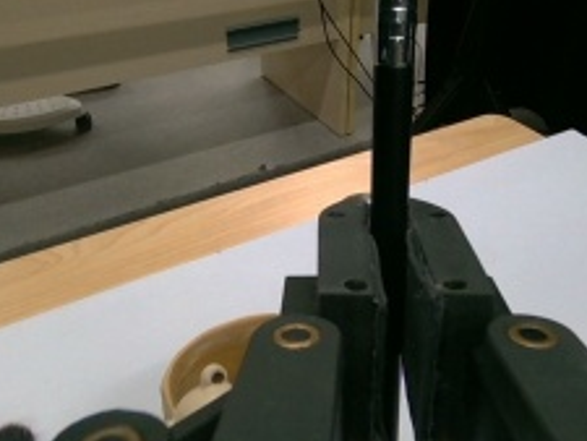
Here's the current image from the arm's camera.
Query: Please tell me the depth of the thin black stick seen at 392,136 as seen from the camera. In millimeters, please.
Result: 92
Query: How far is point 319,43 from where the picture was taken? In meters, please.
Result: 1.620
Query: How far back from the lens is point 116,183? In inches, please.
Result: 64.3
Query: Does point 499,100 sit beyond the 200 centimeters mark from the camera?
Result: nope
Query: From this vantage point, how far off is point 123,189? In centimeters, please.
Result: 160.8
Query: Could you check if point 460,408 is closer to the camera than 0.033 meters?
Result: nope
